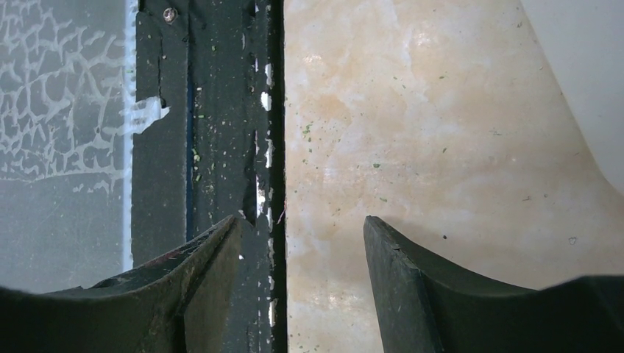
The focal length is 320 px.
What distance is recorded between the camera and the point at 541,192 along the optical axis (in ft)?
0.430

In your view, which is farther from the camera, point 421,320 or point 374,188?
point 374,188

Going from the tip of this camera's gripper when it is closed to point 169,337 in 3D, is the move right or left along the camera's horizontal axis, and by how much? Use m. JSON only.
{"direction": "left", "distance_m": 0.029}

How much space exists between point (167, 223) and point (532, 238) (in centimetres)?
20.5

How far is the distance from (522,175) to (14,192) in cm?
39.9

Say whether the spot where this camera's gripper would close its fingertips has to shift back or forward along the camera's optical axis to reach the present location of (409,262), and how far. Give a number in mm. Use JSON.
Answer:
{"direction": "back", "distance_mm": 58}

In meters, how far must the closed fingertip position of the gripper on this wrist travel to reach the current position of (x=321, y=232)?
0.027

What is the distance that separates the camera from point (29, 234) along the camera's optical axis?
27.9cm

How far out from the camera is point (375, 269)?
0.128m

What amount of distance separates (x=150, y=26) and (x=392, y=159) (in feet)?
0.644

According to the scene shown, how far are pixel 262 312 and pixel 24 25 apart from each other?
13.61 inches

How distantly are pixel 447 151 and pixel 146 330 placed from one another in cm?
13.5

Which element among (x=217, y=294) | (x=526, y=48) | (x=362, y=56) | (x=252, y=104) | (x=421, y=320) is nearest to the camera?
(x=421, y=320)

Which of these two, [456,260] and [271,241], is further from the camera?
[271,241]

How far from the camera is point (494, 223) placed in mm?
138

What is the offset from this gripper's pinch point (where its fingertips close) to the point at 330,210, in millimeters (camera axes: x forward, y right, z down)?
(22, 14, -3)

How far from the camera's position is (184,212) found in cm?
20.5

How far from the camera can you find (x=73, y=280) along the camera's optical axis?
0.252 m

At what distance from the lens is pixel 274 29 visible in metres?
0.191

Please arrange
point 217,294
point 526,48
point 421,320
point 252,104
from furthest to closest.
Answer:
point 252,104 > point 526,48 > point 217,294 > point 421,320

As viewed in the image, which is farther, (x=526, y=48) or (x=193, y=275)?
(x=526, y=48)

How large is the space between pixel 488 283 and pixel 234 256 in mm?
97

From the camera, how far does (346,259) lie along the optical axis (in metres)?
0.166

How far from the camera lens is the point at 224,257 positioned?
12.0 centimetres

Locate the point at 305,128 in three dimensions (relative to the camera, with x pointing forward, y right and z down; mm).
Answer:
(179, -4, -28)

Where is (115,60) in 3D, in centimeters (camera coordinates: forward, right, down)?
(24.0, -15.0, -9.0)

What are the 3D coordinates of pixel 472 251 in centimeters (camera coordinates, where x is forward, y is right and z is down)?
(14.2, 7.2, 3.3)
